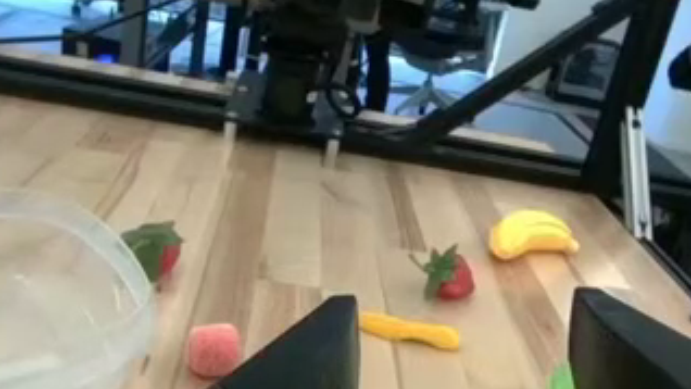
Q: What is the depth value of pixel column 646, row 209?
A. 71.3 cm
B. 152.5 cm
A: A
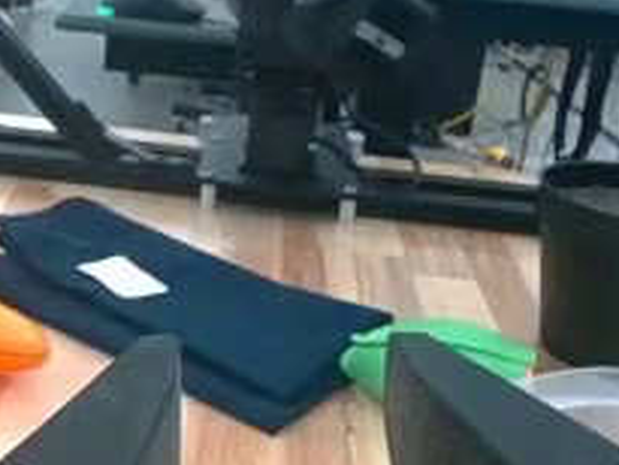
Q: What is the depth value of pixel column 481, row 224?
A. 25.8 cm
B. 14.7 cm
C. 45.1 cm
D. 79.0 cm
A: D
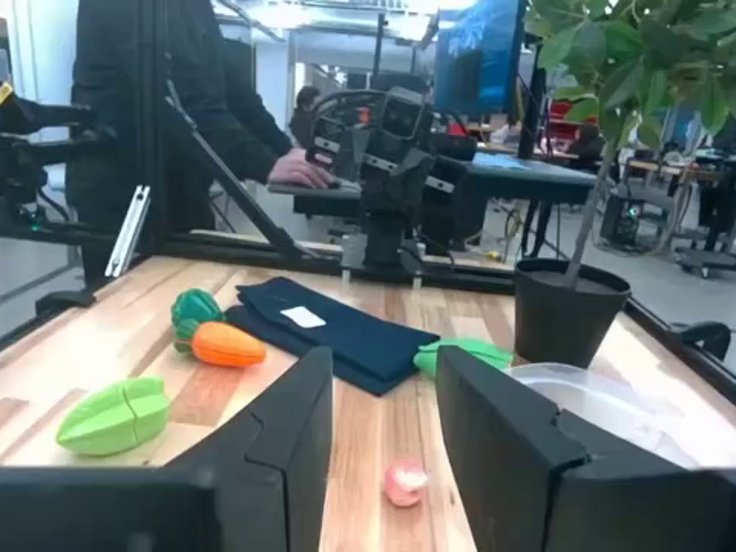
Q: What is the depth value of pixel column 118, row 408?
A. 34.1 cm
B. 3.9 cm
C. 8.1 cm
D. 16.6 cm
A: A
